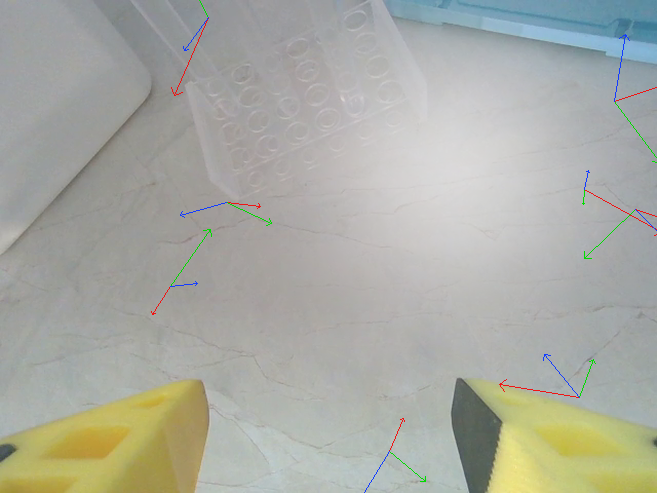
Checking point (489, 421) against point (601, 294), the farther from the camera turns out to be point (601, 294).
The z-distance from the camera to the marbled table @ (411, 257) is 0.23 m.
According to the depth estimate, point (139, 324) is 0.26 m from the camera.
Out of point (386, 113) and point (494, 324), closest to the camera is point (494, 324).
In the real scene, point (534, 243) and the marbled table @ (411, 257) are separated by 0.07 m, point to point.
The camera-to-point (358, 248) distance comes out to 0.24 m.
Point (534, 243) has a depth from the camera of 0.22 m.
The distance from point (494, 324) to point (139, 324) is 0.21 m.
